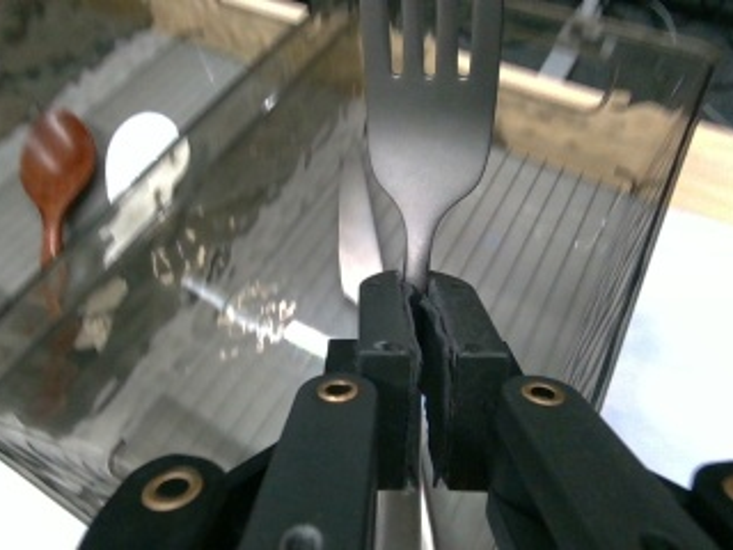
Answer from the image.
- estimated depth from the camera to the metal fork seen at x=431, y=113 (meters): 0.082
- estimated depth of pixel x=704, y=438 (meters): 0.196
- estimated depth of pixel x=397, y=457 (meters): 0.075
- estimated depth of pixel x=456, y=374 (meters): 0.074
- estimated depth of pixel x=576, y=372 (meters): 0.208
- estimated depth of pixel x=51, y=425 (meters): 0.198
